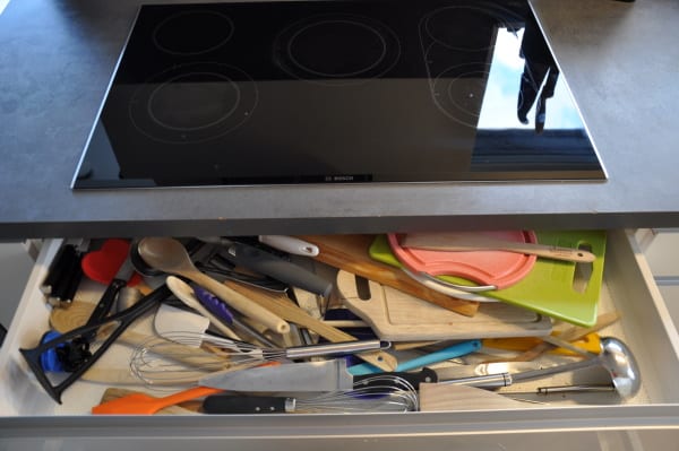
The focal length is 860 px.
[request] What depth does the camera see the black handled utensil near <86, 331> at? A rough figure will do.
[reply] About 107 centimeters
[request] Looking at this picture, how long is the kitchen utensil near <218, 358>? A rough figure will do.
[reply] About 33 centimeters
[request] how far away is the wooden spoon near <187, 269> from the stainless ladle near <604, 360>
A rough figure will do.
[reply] About 54 centimeters
